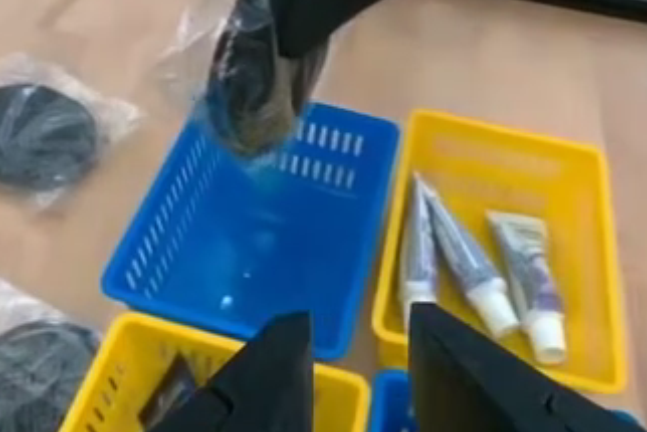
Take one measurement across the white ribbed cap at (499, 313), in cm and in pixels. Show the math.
Physical span ≈ 2.7 cm
Endpoints: (481, 283), (509, 330)
Span in pixels = √((509 − 481)² + (330 − 283)²) = 55 px
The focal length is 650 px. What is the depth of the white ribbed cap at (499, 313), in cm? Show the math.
Depth = focal length × physical span / span in pixels = 650 × 2.7 / 55 = 31.9 cm
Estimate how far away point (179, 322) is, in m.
0.282
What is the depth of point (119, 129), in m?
0.423
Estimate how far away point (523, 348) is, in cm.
34.1
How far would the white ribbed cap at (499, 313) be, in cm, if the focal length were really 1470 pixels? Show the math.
Depth = focal length × physical span / span in pixels = 1470 × 2.7 / 55 = 72.2 cm
